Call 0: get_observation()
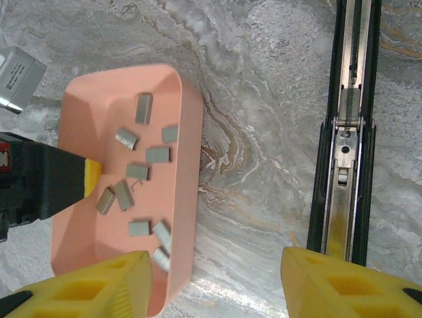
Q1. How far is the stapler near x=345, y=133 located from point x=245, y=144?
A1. 2.9 inches.

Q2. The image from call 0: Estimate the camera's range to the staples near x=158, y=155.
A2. 9.3 inches.

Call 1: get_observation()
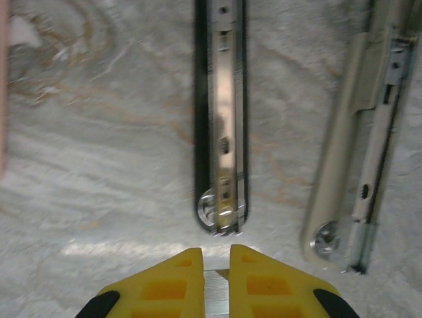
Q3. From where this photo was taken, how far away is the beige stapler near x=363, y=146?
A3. 6.1 inches.

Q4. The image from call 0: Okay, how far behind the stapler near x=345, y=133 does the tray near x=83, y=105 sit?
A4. 4.1 inches.

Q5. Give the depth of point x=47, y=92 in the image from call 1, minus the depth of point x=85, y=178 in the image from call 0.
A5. -2.5 inches.

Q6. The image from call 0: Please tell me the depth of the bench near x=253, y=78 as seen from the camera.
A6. 8.1 inches.

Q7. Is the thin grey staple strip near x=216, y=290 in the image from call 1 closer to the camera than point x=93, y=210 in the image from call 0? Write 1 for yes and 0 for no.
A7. 1

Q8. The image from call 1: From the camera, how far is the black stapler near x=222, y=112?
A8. 5.7 inches.

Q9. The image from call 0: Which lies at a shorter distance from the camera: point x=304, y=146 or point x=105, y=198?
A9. Point x=304, y=146.

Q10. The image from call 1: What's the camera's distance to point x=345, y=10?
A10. 6.5 inches.

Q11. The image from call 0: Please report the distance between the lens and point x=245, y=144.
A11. 8.0 inches.

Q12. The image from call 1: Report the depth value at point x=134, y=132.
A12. 6.8 inches.

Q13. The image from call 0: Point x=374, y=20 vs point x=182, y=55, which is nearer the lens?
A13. Point x=374, y=20.

